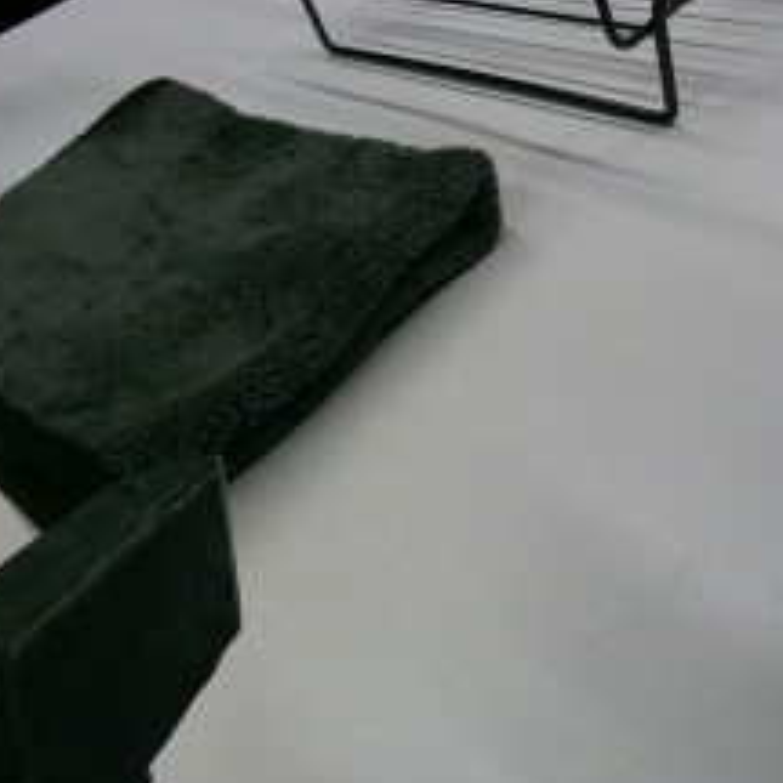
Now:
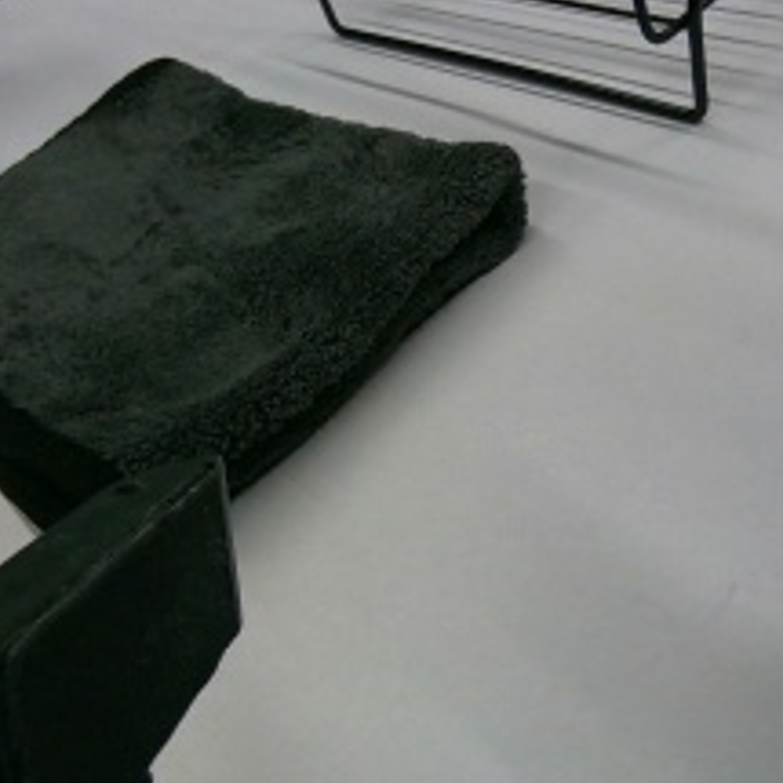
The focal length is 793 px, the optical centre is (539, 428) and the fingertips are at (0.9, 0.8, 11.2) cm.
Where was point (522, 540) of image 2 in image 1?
[490, 523]
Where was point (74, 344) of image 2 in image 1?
[68, 347]
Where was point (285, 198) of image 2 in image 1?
[271, 206]
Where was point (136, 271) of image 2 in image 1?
[129, 278]
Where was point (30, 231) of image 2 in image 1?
[31, 244]
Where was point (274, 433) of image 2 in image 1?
[253, 426]
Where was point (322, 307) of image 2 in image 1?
[301, 307]
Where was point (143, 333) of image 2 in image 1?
[133, 335]
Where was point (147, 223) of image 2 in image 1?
[141, 234]
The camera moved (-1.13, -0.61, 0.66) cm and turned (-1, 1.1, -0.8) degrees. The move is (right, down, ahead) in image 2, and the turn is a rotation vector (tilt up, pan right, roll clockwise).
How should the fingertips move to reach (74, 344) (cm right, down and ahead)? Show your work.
In image 1: (68, 347)
Lens distortion: small
Corrected for the turn = (68, 347) rotated by (1, -1.1, 0.8) degrees = (47, 325)
Parallax in x = 47 - 74 = -27 px
Pixels from centre = 47 - 539 = -492 px
Depth = (focal length × move right - pixels from centre × move ahead) / parallax = (793 × (-1.13) - (-492) × 0.66) / (-27) = (-896.09 - (-324.72)) / (-27) = -571.37 / (-27) = 21.2 cm
Right of the camera = (x - centre x) × depth / focal length = (74 - 539) × 21.2 / 793 = -12.4 cm
Down from the camera = (y - centre y) × depth / focal length = (344 - 428) × 21.2 / 793 = -2.2 cm
Offset = (right, down, depth) - fingertips = (-12.4, -2.2, 21.2) - (0.9, 0.8, 11.2) = (-13.3, -3.0, 10.0) cm
Would closing now pinch that exact spot? no
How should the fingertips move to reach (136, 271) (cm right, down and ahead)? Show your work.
In image 1: (129, 278)
Lens distortion: small
Corrected for the turn = (129, 278) rotated by (1, -1.1, 0.8) degrees = (110, 256)
Parallax in x = 110 - 136 = -26 px
Pixels from centre = 110 - 539 = -429 px
Depth = (focal length × move right - pixels from centre × move ahead) / parallax = (793 × (-1.13) - (-429) × 0.66) / (-26) = (-896.09 - (-283.14)) / (-26) = -612.95 / (-26) = 23.6 cm
Right of the camera = (x - centre x) × depth / focal length = (136 - 539) × 23.6 / 793 = -12.0 cm
Down from the camera = (y - centre y) × depth / focal length = (271 - 428) × 23.6 / 793 = -4.7 cm
Offset = (right, down, depth) - fingertips = (-12.0, -4.7, 23.6) - (0.9, 0.8, 11.2) = (-12.9, -5.5, 12.4) cm
Would closing now pinch that exact spot? no
